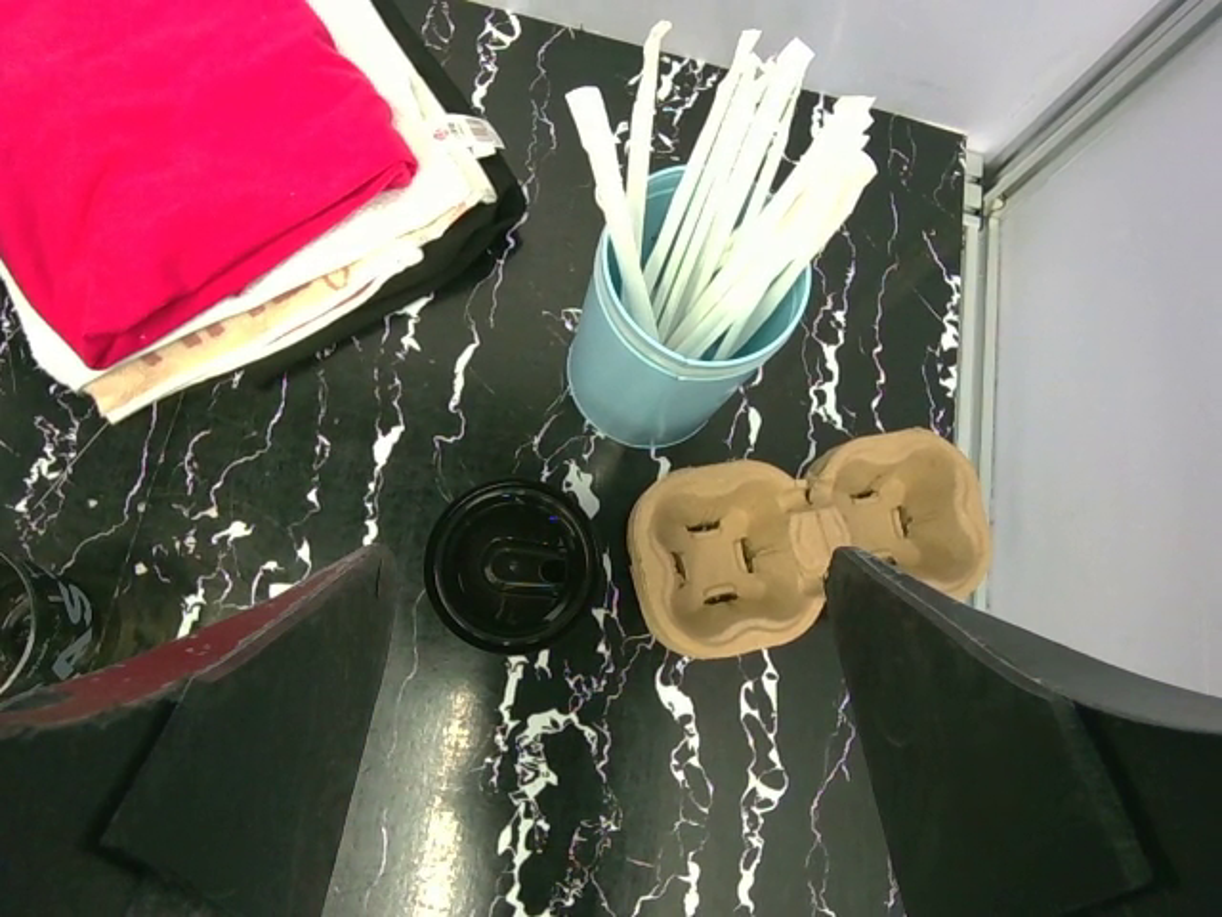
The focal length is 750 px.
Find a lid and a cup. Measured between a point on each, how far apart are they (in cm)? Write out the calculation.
Lid: pixel (510, 558), depth ≈ 39.3 cm
Cup: pixel (646, 396), depth ≈ 40.4 cm
Offset in the image plane ≈ 11.2 cm
Depth offset = 40.4 - 39.3 = 1.1 cm
Distance = √(offset in the image plane² + depth offset²) = √(11.2² + 1.1²) = 11.3 cm
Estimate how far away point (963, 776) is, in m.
0.093
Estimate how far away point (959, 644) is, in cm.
9.3
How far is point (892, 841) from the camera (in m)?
0.117
